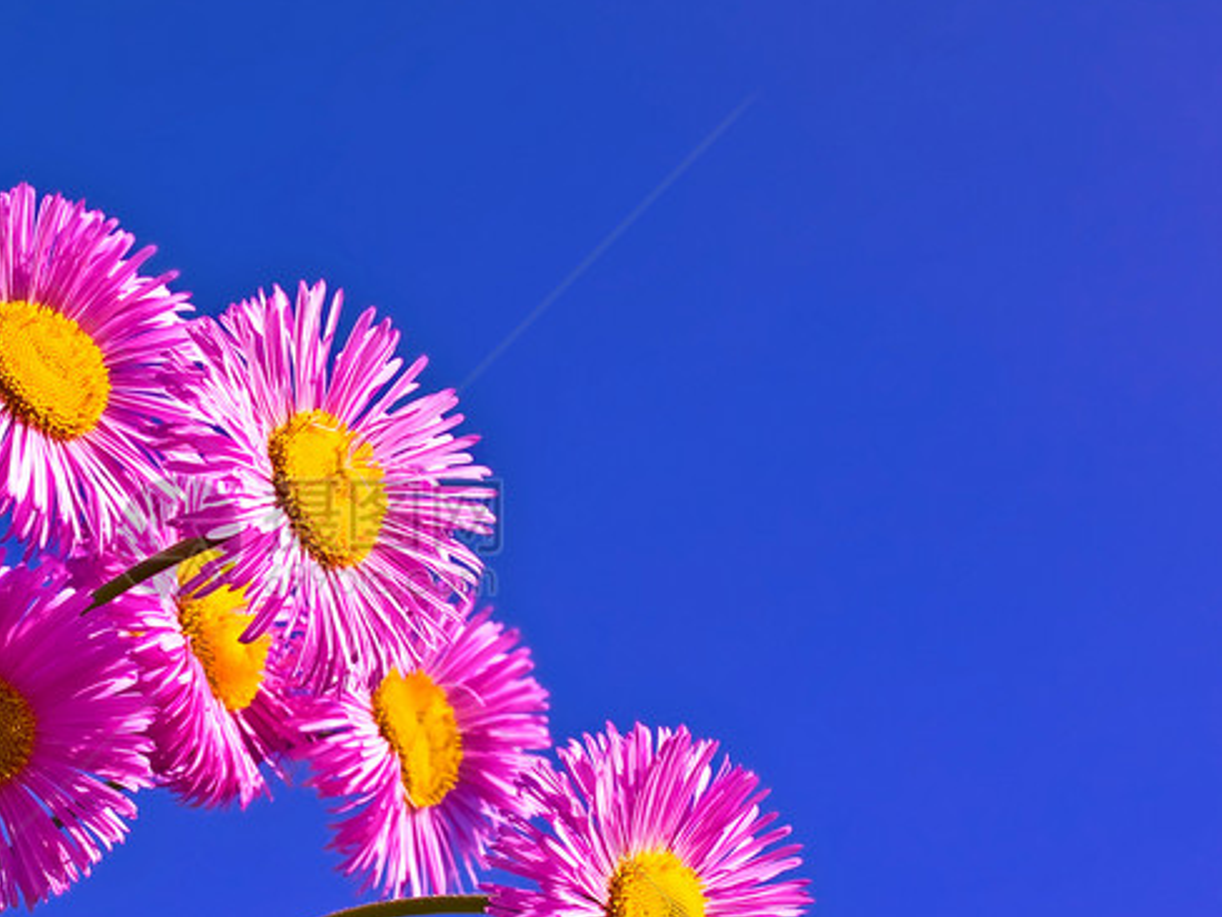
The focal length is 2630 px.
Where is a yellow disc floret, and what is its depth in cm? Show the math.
Location: (329, 487)
Opposite edges: (299, 412), (356, 559)
Size in pixels = √((356 − 299)² + (559 − 412)²) = 158 px
Real size ≈ 1.5 cm
Distance from the camera = focal length × real size ÷ size in pixels = 2630 × 1.5 ÷ 158 = 25.0 cm
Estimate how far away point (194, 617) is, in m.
0.252
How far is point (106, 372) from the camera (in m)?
0.254
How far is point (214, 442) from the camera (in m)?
0.237
